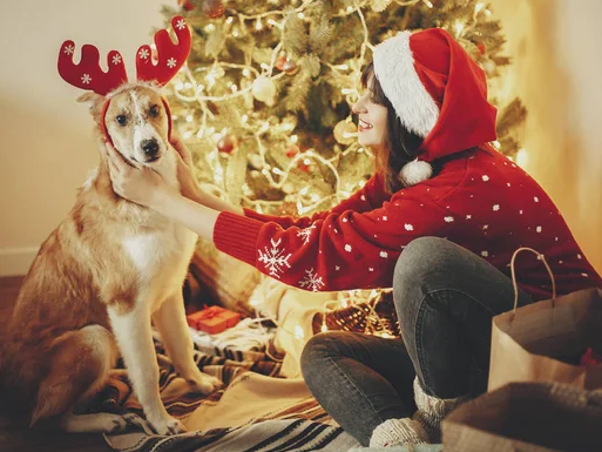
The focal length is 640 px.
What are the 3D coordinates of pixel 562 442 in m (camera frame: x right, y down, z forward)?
(0.42, 0.35, 1.04)

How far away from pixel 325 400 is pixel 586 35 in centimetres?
146

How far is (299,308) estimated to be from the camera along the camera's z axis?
2285 millimetres

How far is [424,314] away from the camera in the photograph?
132 cm

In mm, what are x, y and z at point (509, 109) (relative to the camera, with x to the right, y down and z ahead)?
(759, -423, 2346)

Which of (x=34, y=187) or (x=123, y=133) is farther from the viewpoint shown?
(x=34, y=187)

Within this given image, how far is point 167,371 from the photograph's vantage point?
6.97ft

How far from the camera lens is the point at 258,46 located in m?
2.27

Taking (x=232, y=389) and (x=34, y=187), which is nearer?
(x=232, y=389)

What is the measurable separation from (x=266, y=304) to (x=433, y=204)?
114 centimetres

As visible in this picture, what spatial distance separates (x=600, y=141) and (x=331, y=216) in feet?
3.42

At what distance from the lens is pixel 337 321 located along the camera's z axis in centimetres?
226

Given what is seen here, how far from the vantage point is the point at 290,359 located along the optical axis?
85.4 inches

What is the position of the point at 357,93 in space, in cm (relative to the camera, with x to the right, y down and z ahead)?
(19, -45, 217)

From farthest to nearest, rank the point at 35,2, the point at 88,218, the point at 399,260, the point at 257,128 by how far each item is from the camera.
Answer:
the point at 35,2 → the point at 257,128 → the point at 88,218 → the point at 399,260

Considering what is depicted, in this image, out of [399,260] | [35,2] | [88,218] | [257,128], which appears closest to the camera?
[399,260]

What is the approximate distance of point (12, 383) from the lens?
1.77 meters

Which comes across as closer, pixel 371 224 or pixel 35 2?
pixel 371 224

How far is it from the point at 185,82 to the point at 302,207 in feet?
2.01

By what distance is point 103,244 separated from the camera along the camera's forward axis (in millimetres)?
1698

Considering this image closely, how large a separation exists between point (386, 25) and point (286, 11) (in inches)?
14.3

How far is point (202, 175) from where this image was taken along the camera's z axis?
238 centimetres

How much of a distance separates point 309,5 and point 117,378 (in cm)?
137
